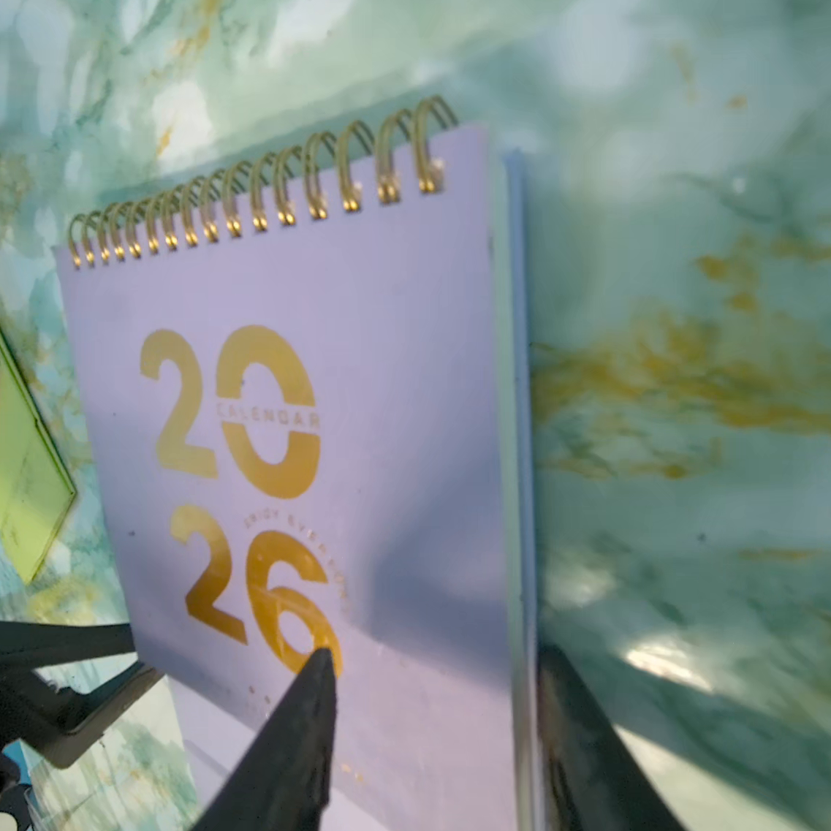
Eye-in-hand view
Question: Right or left: which way to slide the gripper toward the calendar itself?
Answer: Left.

Question: Please report the up or down distance, in the wrist camera image, between the gripper's pointing line and the calendar itself. Measure in mm.
Answer: Up by 57 mm.

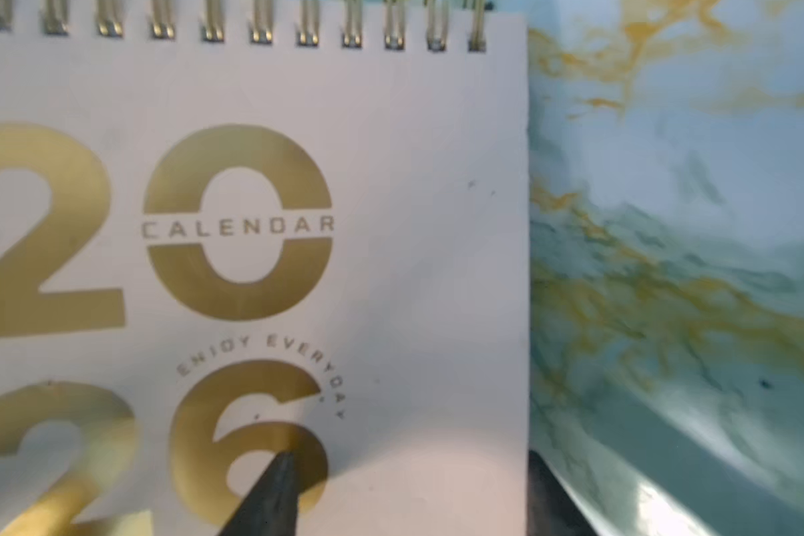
Question: Right or left: which way to slide the gripper toward the calendar itself?
Answer: Left.

Question: Please report the up or down distance, in the wrist camera image, between the gripper's pointing line and the calendar itself. Measure in mm.
Answer: Up by 48 mm.

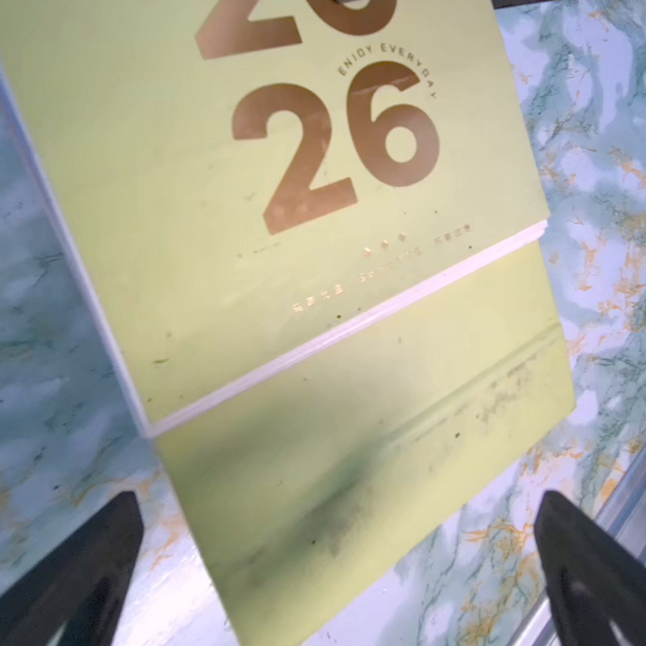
Question: Right or left: which way to slide the gripper toward the calendar itself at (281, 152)?
Answer: Left.

Question: Please report the up or down distance, in the wrist camera image, between the gripper's pointing line and the calendar itself. Measure in mm.
Answer: Up by 69 mm.

